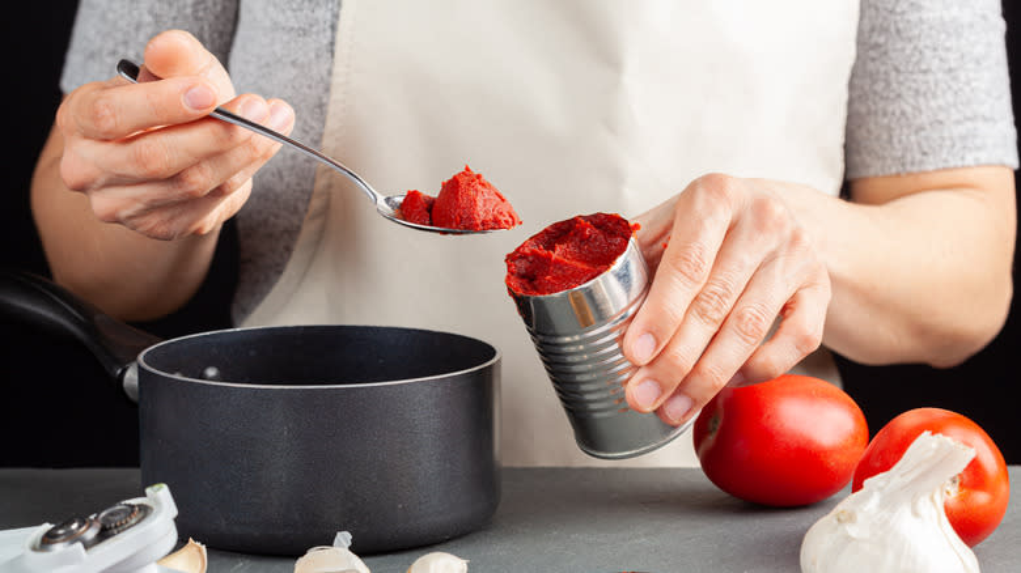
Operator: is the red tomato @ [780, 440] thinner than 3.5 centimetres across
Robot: No.
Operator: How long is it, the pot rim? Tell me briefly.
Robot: I make the pot rim about 15.1 centimetres.
